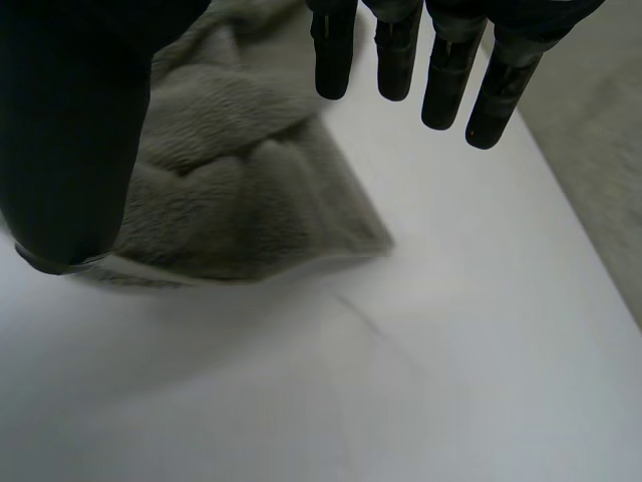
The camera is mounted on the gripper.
> camera to the white table at (421, 382) distance pls
Give it in m. Round it. Not visible? Then just say "N/A".
0.25
> Which sits in front relative to the camera, the grey towel at (237, 190) or the surface at (363, 250)? Not visible? Then just say "N/A".
grey towel at (237, 190)
> Which is the closer of the two, the surface at (257, 141) or the surface at (543, 69)?
surface at (257, 141)
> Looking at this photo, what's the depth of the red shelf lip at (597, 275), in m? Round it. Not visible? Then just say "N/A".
N/A
